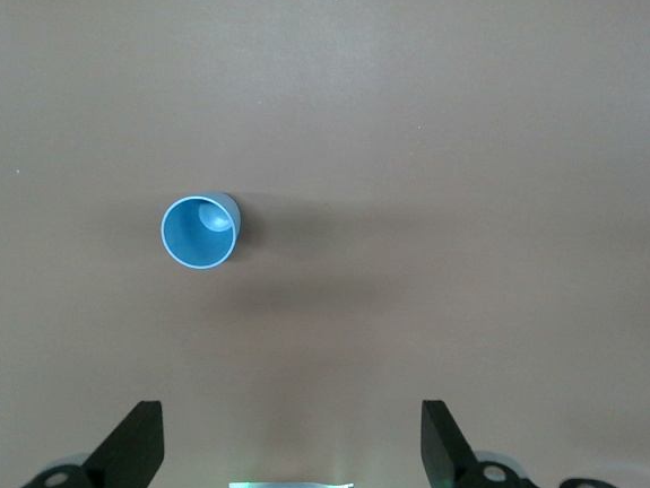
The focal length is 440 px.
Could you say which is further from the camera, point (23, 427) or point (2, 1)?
point (23, 427)

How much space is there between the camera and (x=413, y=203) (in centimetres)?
56.2

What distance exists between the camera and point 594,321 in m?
0.625

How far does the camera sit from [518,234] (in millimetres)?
580

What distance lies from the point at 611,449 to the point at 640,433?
0.166ft

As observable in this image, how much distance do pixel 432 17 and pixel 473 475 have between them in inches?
19.95

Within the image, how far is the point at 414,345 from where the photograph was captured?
626 mm

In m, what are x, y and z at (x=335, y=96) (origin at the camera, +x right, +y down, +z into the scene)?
(0.012, -0.174, 0.517)

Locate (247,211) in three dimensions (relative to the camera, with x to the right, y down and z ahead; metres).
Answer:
(-0.100, -0.041, 0.558)

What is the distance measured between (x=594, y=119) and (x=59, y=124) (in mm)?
648

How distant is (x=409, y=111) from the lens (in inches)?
20.71

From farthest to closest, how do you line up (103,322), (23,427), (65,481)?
(23,427)
(103,322)
(65,481)

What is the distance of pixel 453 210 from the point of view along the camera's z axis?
56.7cm

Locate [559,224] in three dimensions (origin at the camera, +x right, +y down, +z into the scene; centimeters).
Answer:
(30.9, -2.6, 57.8)

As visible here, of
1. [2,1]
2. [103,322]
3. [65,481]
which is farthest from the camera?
[103,322]

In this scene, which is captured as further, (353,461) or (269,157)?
(353,461)

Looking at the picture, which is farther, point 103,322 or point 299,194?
point 103,322

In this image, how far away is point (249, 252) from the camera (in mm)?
575

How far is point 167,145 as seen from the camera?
528 millimetres

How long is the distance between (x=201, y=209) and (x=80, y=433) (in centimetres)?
41.0

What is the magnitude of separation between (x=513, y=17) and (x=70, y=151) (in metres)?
0.545

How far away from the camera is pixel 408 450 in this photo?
68.3cm

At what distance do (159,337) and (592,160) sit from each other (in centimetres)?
61.8
